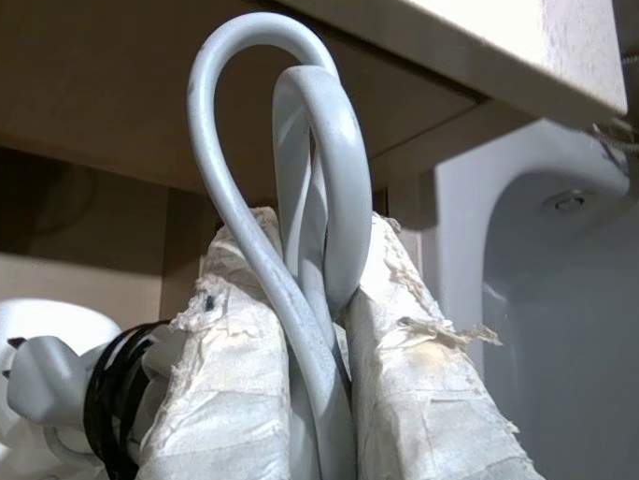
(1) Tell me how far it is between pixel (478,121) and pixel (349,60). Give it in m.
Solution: 0.119 m.
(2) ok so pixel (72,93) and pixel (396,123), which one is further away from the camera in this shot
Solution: Pixel (396,123).
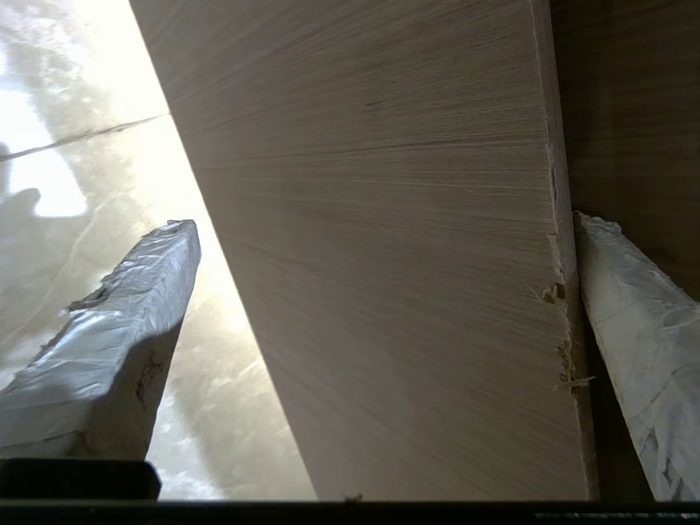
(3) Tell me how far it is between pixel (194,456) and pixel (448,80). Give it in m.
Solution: 0.454 m.
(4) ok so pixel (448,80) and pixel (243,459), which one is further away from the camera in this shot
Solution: Pixel (243,459).
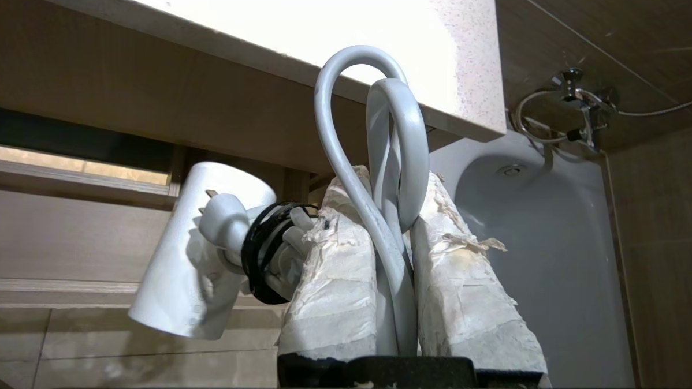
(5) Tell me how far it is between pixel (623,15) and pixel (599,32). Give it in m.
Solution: 0.042 m.
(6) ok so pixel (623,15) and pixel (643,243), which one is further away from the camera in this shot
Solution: Pixel (643,243).
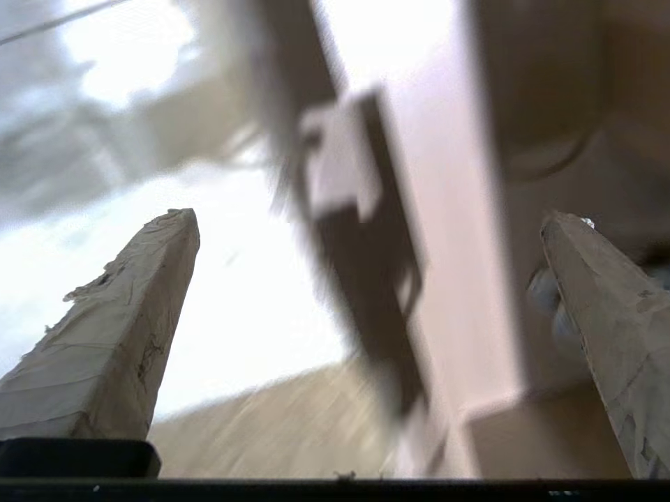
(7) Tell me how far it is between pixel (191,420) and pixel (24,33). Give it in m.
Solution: 0.518 m.
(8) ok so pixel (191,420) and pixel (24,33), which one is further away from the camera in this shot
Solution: Pixel (191,420).
